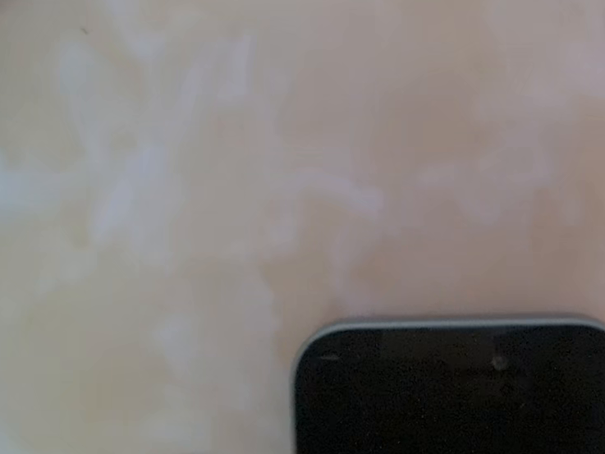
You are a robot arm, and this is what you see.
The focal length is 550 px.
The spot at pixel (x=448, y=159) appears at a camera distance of 11.7 centimetres.
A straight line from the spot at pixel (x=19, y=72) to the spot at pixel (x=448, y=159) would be 9.1 centimetres long.
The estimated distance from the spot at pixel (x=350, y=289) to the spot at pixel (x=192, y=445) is 4.8 centimetres.
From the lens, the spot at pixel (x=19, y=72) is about 13.7 centimetres away.
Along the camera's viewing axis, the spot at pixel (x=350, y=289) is 12.2 centimetres out.
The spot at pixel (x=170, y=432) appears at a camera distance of 13.1 centimetres.
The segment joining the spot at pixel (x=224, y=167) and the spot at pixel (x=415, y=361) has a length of 5.6 centimetres.
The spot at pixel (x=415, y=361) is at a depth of 11.4 centimetres.
